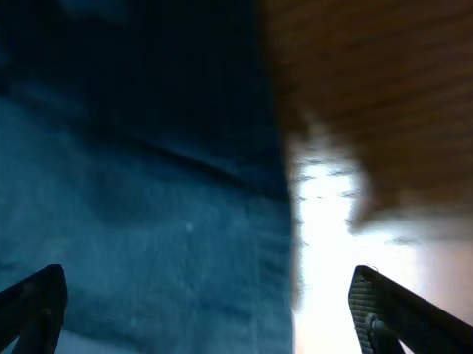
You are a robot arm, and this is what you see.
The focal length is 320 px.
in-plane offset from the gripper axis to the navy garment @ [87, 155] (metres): 0.047 left; 0.025 up
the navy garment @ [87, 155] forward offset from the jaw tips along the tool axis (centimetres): 4.6
